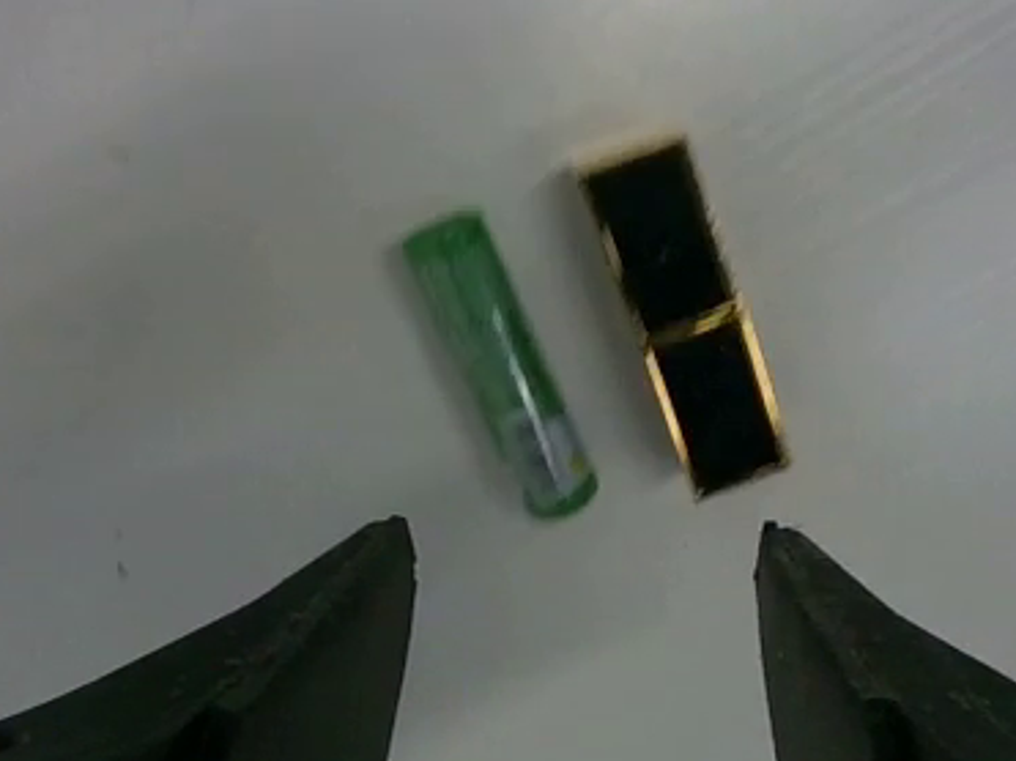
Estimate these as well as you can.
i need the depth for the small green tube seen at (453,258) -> The depth of the small green tube seen at (453,258) is 0.22 meters.
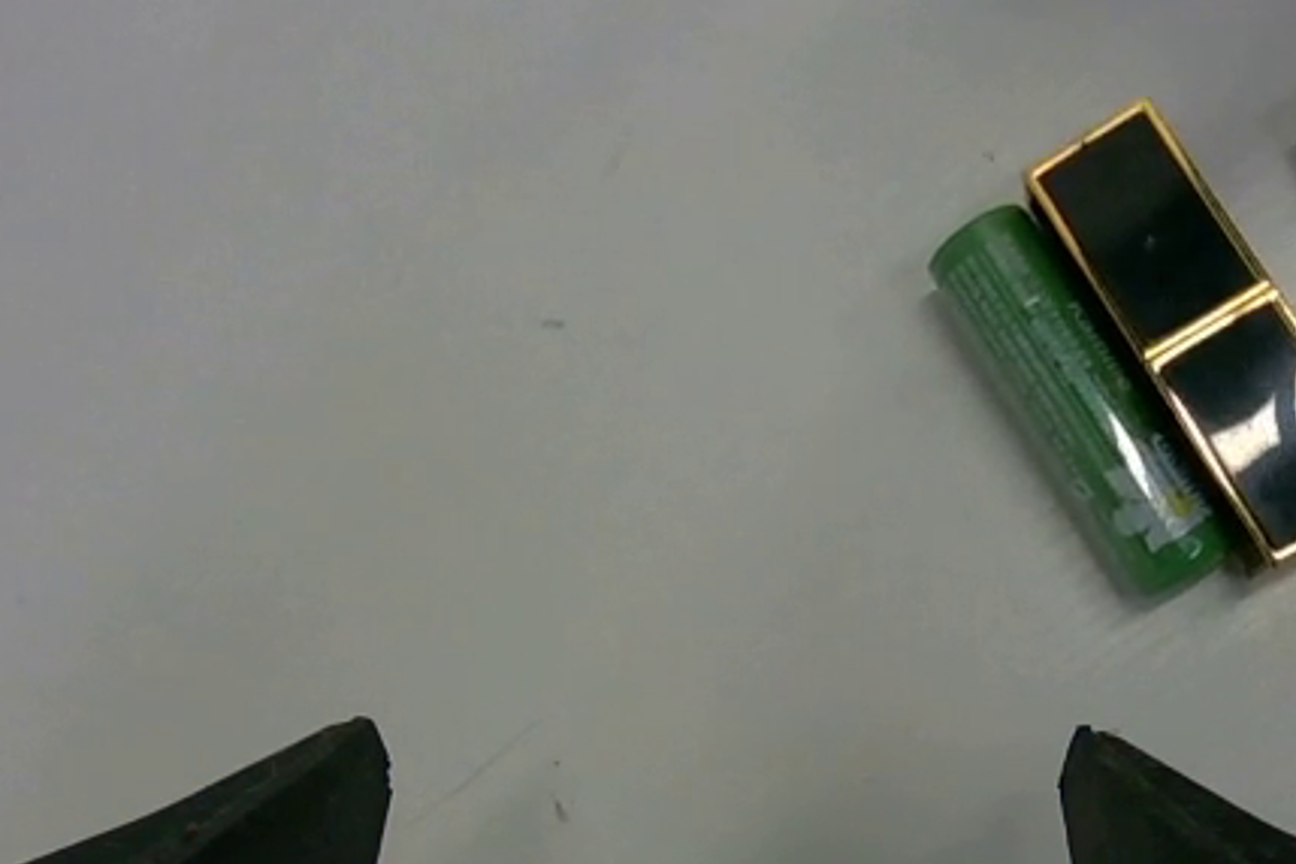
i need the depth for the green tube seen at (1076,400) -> The depth of the green tube seen at (1076,400) is 0.19 meters.
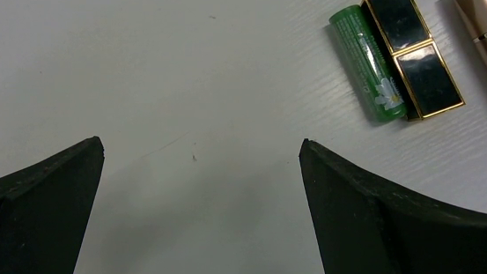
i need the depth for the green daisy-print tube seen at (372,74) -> The depth of the green daisy-print tube seen at (372,74) is 0.19 meters.
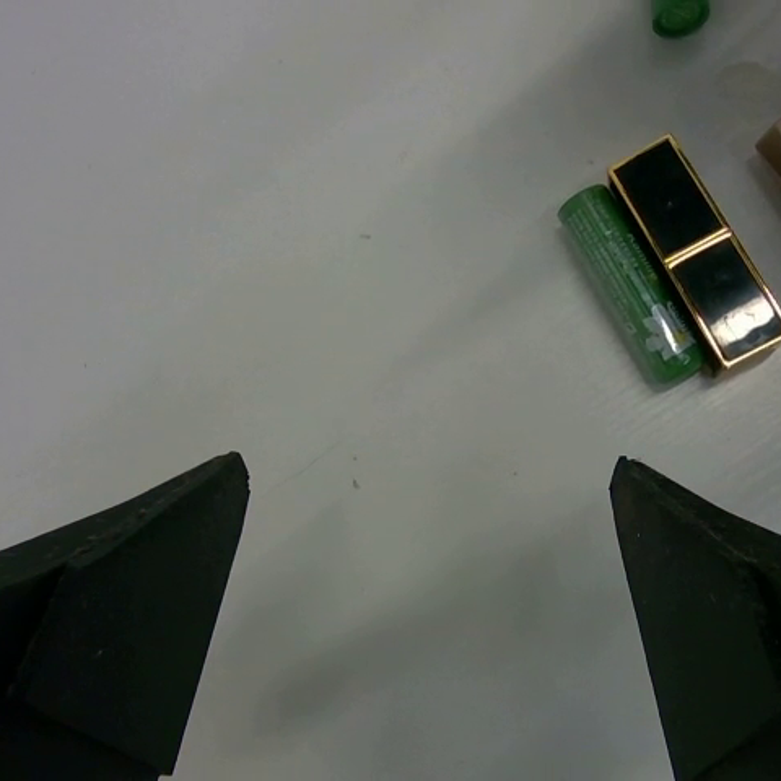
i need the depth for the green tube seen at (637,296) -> The depth of the green tube seen at (637,296) is 0.20 meters.
